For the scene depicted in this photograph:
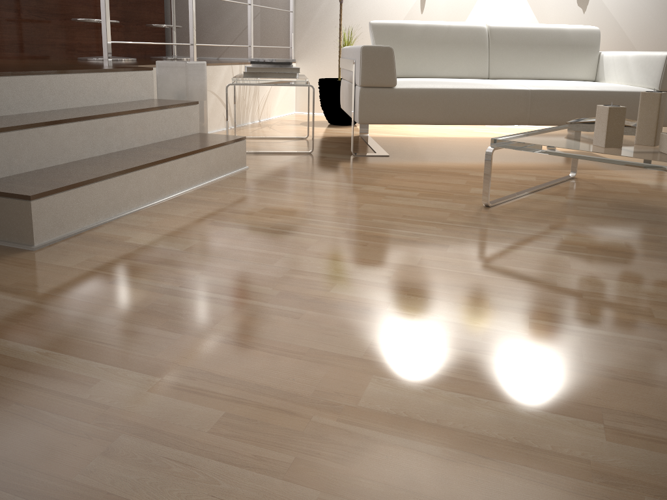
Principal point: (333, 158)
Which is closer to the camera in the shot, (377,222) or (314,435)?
(314,435)

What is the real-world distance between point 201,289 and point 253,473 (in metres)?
0.61

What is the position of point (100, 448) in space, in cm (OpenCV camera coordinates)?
(-32, 40, 79)

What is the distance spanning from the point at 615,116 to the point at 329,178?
3.77 ft

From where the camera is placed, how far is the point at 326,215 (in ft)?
6.34

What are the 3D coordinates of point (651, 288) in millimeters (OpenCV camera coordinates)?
(765, 313, 1374)

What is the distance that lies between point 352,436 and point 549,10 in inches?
158

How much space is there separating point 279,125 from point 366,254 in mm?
2733

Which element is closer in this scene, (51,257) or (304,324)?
(304,324)

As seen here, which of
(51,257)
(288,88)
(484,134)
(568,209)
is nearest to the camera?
(51,257)

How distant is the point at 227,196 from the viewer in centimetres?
214

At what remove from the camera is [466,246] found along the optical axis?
1649 millimetres

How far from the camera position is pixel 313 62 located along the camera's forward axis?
193 inches

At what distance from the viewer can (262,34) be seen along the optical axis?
502cm

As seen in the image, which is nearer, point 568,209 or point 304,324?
point 304,324

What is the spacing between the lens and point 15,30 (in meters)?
3.77

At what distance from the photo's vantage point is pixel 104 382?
95cm

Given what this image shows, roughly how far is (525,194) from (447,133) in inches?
68.5

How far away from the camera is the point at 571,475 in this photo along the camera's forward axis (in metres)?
0.76

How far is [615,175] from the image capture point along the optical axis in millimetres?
2677

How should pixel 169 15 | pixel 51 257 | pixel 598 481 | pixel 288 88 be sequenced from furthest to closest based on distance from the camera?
pixel 169 15 → pixel 288 88 → pixel 51 257 → pixel 598 481

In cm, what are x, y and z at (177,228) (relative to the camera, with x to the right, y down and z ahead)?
(-48, 22, 175)

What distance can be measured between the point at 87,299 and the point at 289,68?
2.00 meters
